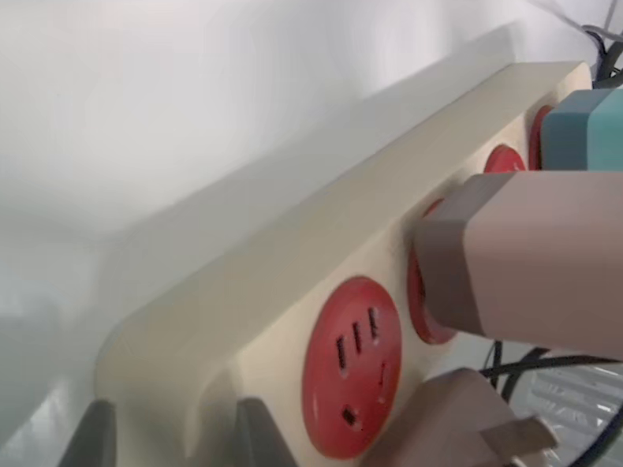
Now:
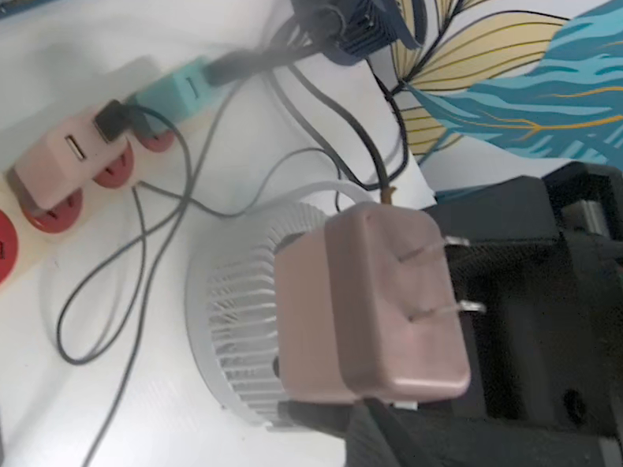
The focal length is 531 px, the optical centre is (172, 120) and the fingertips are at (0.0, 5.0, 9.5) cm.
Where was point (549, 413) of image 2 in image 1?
out of view
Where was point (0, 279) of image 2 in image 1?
[366, 442]
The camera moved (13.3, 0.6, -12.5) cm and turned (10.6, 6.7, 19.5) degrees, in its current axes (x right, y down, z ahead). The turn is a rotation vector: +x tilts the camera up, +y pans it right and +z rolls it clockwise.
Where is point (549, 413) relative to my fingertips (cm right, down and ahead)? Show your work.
In image 1: out of view, so can't triangulate
Estimated depth ≈ 15.3 cm
Right of the camera ≈ 10.9 cm
Down from the camera ≈ 8.0 cm
From the fingertips = (right, down, depth) - fingertips = (10.9, 8.0, 15.3) - (0.0, 5.0, 9.5) = (10.9, 3.0, 5.8) cm
Would the fingertips close on that exact spot? no
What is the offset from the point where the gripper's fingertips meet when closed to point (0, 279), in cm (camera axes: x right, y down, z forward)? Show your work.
In image 1: (366, 442)
Lens distortion: small
Corrected for the turn = (366, 442) rotated by (-10.6, -6.7, -19.5) degrees = (438, 487)
Disparity in x = 438 - 0 = 438 px
Pixels from centre = 438 - 172 = 266 px
Depth = (focal length × move right - pixels from centre × move ahead) / disparity = (531 × 13.3 - 266 × (-12.5)) / 438 = (7062.3 - (-3325)) / 438 = 10387.3 / 438 = 23.7 cm
Right of the camera ≈ -7.7 cm
Down from the camera ≈ 6.7 cm
From the fingertips = (right, down, depth) - fingertips = (-7.7, 6.7, 23.7) - (0.0, 5.0, 9.5) = (-7.7, 1.7, 14.2) cm
Would the fingertips close on that exact spot? no
